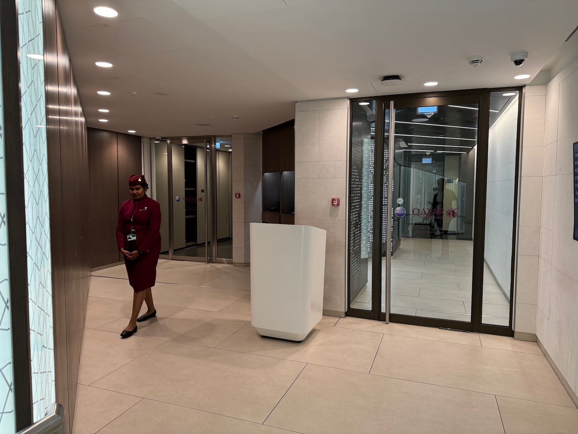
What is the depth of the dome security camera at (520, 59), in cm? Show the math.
Endpoints: (510, 56), (527, 56)
Real size ~ 14.2 cm
Size in pixels = 527 - 510 = 17 px
Focal length ~ 400 px
Depth = focal length * real size / size in pixels = 400 * 14.2 / 17 = 334.1 cm
